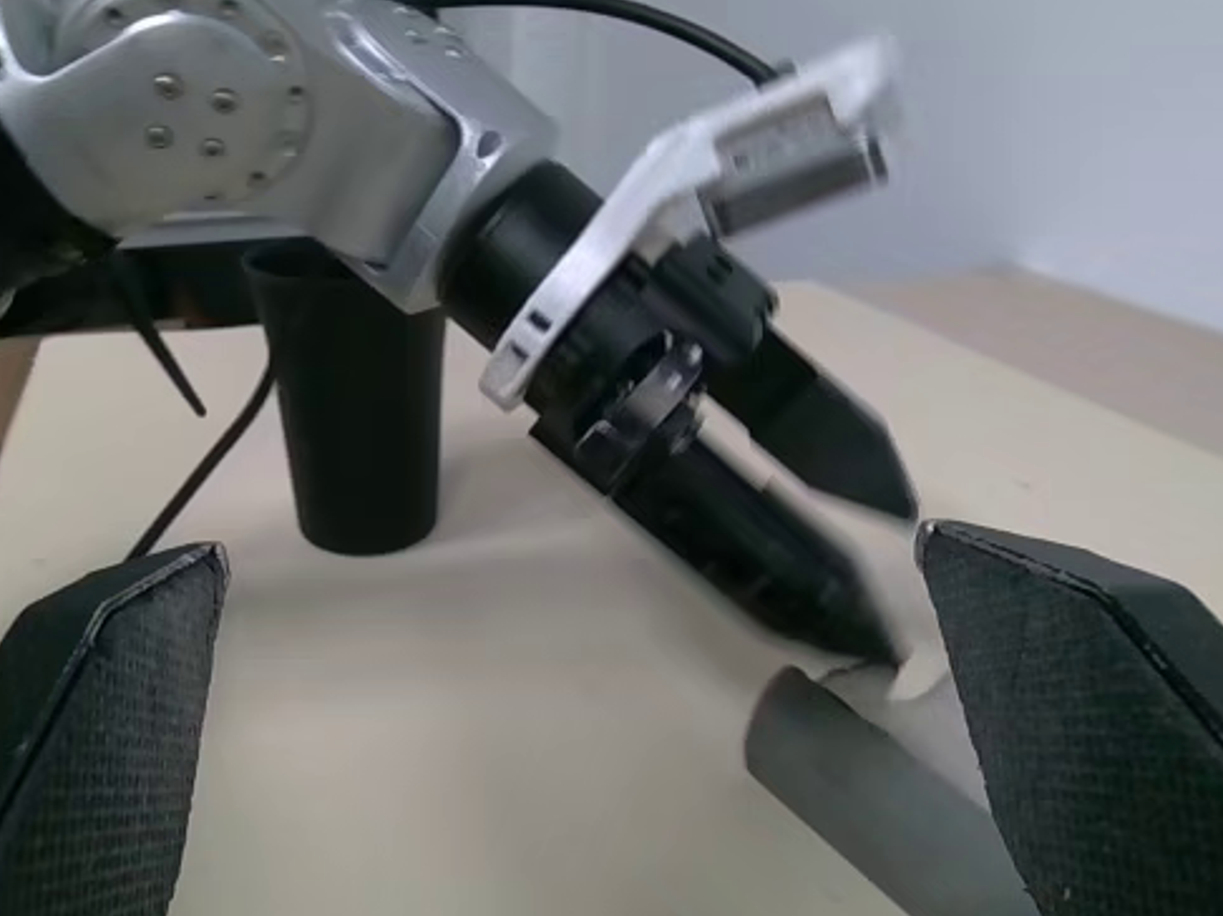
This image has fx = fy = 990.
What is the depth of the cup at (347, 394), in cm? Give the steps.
Physical size ≈ 6.1 cm
Edges: (281, 408), (441, 375)
Size in the image = √((441 - 281)² + (408 - 375)²) = 163 px
Distance = focal length × physical size / size in the image = 990 × 6.1 / 163 = 37.0 cm
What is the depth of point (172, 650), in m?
0.09
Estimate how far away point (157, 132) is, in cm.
21.9
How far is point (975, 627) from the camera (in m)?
0.09
